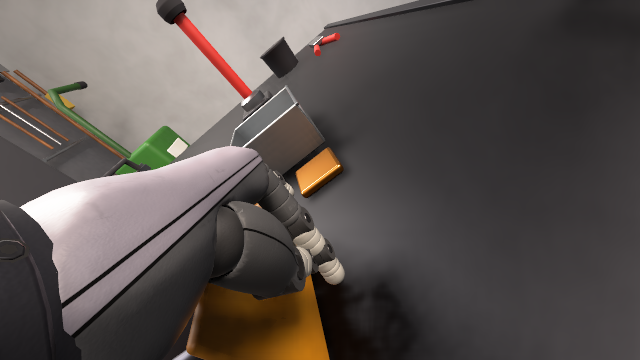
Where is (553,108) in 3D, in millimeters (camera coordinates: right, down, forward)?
(200, -61, 209)

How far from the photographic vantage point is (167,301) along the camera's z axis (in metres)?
0.050

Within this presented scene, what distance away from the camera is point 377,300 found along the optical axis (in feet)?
0.622

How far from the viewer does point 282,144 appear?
0.417 metres

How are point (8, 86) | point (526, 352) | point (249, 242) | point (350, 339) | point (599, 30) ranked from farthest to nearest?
point (8, 86) → point (599, 30) → point (350, 339) → point (526, 352) → point (249, 242)

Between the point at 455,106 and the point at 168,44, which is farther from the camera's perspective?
the point at 168,44

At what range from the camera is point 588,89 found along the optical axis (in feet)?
0.660

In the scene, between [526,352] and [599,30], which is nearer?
[526,352]

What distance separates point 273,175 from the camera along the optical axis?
0.432 ft

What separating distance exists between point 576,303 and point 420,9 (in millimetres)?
692

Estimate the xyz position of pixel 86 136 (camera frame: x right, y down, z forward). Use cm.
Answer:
(-284.9, -53.1, 298.2)

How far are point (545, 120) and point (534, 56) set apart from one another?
0.110 m

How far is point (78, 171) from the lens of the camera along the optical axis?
2.742 meters

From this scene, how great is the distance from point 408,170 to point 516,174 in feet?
0.306

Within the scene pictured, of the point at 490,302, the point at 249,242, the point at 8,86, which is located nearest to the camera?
the point at 249,242

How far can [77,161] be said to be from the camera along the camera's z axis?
2808mm

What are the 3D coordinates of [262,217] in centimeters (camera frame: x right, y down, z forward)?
(-2.0, 1.3, 8.3)

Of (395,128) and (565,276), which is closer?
(565,276)

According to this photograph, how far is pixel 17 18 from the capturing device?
2.632 m

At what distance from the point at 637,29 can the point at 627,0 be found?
0.059m

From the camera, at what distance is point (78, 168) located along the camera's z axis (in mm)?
2764

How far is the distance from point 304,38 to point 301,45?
0.094 m

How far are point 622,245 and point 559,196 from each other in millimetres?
40
